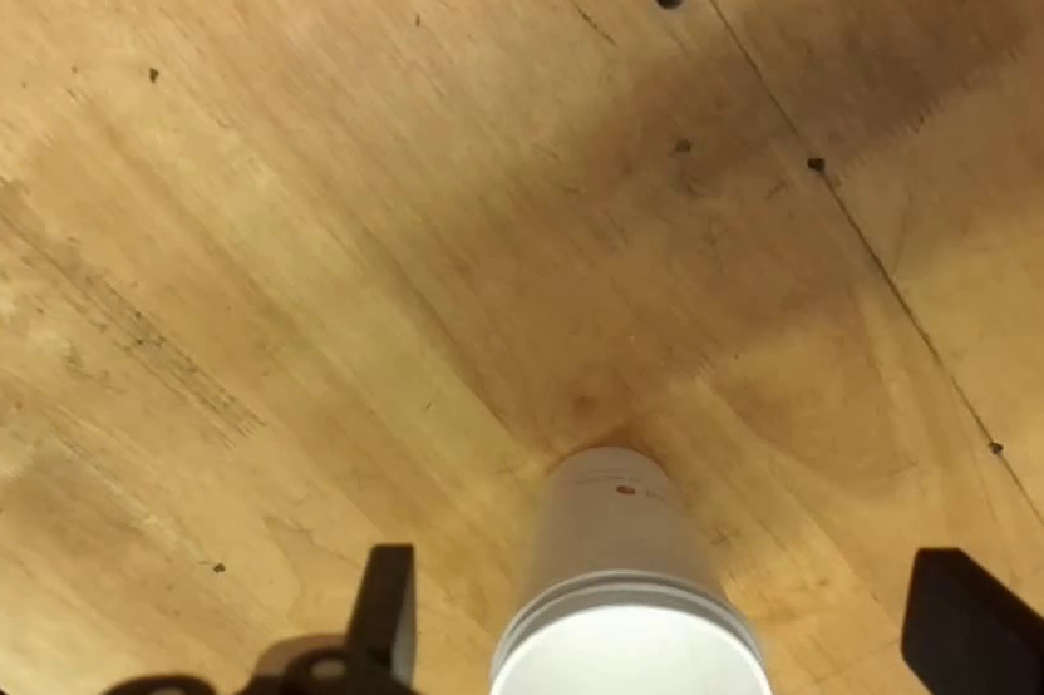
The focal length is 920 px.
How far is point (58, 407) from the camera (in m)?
0.39
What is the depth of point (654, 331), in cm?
35.8
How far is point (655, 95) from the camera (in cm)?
31.5
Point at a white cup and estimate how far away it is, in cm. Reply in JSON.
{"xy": [629, 676], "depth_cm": 27.4}
